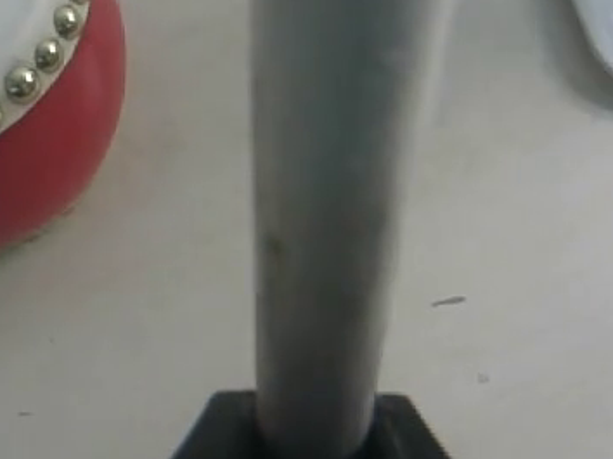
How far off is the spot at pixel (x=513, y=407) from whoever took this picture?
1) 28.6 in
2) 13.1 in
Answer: 2) 13.1 in
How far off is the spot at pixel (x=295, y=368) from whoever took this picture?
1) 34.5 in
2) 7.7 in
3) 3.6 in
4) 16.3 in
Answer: 3) 3.6 in
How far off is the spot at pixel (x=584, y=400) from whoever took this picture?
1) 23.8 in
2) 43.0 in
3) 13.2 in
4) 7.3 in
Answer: 3) 13.2 in
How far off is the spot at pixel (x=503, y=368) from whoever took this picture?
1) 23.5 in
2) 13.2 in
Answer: 2) 13.2 in
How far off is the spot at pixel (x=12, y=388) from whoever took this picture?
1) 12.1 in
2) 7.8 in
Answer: 1) 12.1 in
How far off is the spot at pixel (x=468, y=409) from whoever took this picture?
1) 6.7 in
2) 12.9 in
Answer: 2) 12.9 in
